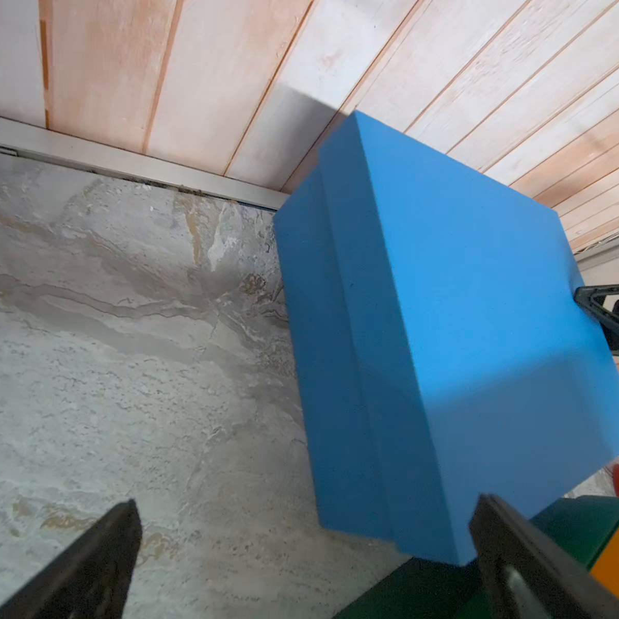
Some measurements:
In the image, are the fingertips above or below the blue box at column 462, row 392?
Below.
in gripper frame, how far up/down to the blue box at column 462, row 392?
4.4 centimeters down.
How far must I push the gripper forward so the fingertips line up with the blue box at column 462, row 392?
10.3 centimeters.
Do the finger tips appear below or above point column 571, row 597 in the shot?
Above.
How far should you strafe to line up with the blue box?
9.1 centimeters right.
